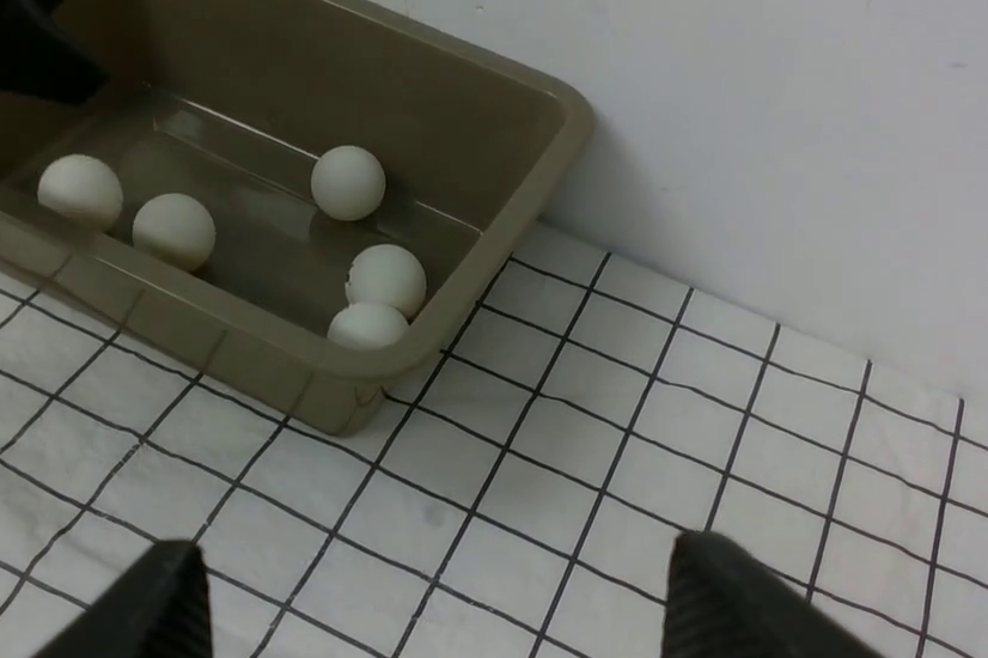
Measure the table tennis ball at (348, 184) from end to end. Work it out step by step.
Physical size ≈ 3.9 cm
Endpoints: (348, 146), (348, 220)
Size in pixels = 220 - 146 = 74 px
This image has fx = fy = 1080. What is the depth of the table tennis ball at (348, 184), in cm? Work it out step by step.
Distance = focal length * physical size / size in pixels = 1080 * 3.9 / 74 = 56.9 cm
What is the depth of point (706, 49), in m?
0.50
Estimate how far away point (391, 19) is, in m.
0.56
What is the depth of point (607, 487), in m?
0.49
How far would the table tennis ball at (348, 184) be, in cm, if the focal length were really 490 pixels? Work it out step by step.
Distance = focal length * physical size / size in pixels = 490 * 3.9 / 74 = 25.8 cm
